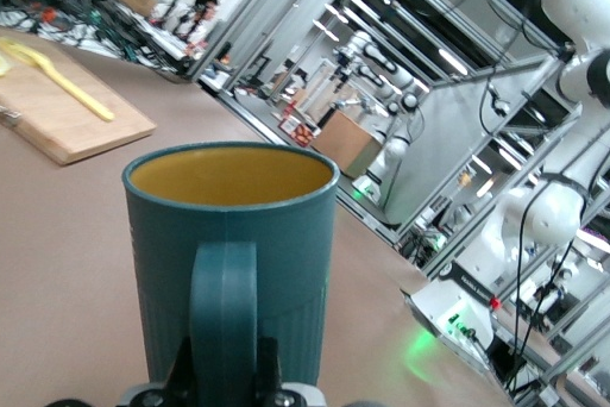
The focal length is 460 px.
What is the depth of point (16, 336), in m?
0.258
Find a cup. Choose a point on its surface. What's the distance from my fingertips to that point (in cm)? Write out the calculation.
Where the fingertips would meet: pixel (228, 363), depth ≈ 16.4 cm
Cup: pixel (231, 219), depth ≈ 13.9 cm
Forward = object depth − fingertip depth = 13.9 − 16.4 = -2.5 cm
Right of the fingertips ≈ 0.3 cm
Down from the fingertips ≈ -5.3 cm
Total distance = √(forward² + right² + down²) = √((-2.5)² + 0.3² + (-5.3)²) = 5.9 cm
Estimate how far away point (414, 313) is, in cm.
106.7
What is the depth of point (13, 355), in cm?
24.7
